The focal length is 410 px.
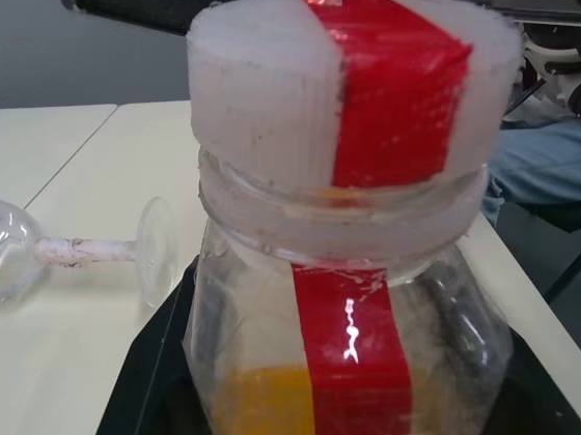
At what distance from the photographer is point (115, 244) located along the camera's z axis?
0.794 ft

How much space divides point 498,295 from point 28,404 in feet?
0.903

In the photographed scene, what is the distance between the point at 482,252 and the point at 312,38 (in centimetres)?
27.2

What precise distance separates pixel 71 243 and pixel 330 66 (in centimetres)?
23.0

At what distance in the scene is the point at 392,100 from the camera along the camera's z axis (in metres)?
0.064

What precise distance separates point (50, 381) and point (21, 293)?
84mm

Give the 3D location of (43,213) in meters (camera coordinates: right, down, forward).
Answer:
(-0.218, -0.003, 0.353)

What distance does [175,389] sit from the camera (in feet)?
0.197

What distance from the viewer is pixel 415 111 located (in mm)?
65

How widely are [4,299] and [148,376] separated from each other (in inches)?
10.46

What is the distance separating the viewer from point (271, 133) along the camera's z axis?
0.067m

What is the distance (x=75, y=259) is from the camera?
24.2 centimetres

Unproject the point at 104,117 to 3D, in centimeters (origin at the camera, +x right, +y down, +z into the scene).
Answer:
(-25.5, -13.8, 55.3)

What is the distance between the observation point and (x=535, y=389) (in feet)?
0.207

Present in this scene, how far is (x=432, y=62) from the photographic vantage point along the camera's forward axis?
63 mm

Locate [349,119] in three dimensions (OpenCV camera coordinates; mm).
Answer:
(9, -15, 65)

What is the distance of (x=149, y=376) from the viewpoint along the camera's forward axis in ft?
0.199
